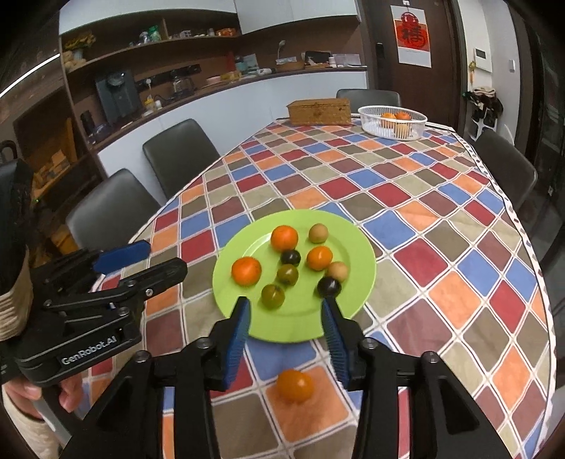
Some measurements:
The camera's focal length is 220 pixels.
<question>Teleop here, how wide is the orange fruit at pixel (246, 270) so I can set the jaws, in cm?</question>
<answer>Maybe 4.0 cm.</answer>
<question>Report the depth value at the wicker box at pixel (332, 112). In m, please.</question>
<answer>The wicker box at pixel (332, 112) sits about 0.737 m away.</answer>
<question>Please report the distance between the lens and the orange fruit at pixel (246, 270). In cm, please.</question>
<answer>27.3 cm, roughly.</answer>
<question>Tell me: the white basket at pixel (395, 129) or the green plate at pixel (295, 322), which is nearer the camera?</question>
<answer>Should be the green plate.</answer>
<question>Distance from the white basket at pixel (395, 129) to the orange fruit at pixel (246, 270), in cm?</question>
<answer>I'd say 66.6 cm.</answer>
